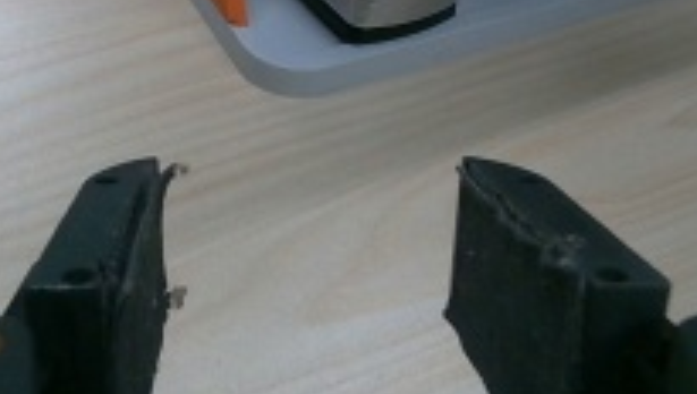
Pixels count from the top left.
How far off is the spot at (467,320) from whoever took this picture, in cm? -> 9.9 centimeters.
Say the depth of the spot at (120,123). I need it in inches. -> 9.1 inches.
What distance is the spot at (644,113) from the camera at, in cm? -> 27.7 centimeters.
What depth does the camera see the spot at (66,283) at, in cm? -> 7.2 centimeters.
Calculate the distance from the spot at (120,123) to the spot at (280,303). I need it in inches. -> 3.2 inches.
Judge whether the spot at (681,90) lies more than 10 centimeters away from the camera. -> Yep.
